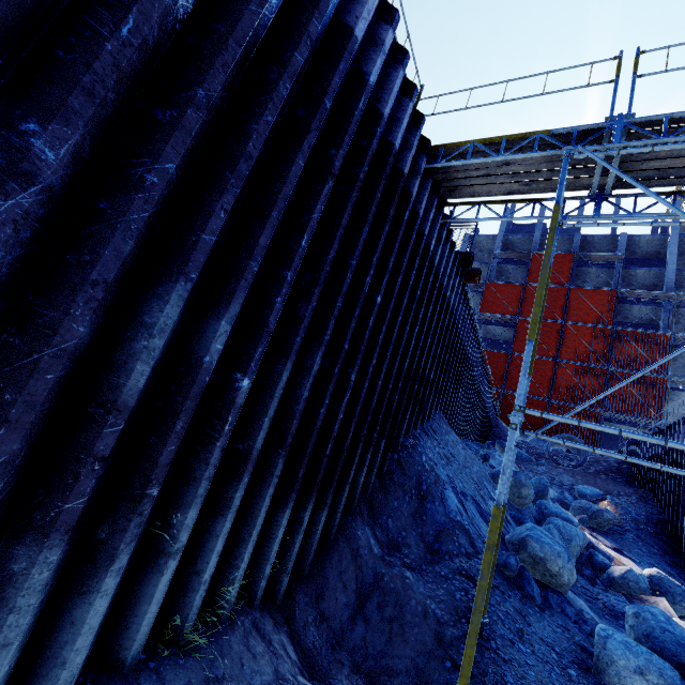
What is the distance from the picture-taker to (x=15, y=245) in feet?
5.83

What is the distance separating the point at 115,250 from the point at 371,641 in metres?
5.28

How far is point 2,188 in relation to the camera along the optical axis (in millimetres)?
1670

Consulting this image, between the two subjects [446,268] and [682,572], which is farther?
[682,572]

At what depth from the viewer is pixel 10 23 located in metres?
1.67

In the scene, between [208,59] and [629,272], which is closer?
[208,59]

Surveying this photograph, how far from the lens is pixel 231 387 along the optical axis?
317 centimetres

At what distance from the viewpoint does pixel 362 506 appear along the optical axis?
5.98 meters

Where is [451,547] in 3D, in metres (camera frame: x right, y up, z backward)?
(1.91, -3.61, -6.04)

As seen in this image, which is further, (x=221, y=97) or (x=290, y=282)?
(x=290, y=282)

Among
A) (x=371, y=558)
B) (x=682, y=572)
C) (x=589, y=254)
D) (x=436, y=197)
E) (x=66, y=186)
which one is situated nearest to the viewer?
(x=66, y=186)

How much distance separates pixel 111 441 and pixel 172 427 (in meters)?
0.44

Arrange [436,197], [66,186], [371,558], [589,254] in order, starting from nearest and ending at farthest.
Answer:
[66,186] → [371,558] → [436,197] → [589,254]

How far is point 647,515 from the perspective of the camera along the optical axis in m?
14.6

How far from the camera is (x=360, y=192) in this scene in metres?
4.71

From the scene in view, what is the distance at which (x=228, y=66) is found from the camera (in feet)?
8.48

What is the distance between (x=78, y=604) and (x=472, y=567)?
18.4 feet

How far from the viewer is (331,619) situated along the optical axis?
4.49m

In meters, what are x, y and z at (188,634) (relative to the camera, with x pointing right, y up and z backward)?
(-1.40, -2.66, -3.12)

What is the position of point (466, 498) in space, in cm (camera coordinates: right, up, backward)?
(270, -340, -748)

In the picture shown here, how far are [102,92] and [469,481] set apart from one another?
9.14 meters

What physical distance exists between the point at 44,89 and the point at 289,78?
6.62 feet

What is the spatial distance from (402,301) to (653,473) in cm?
1914
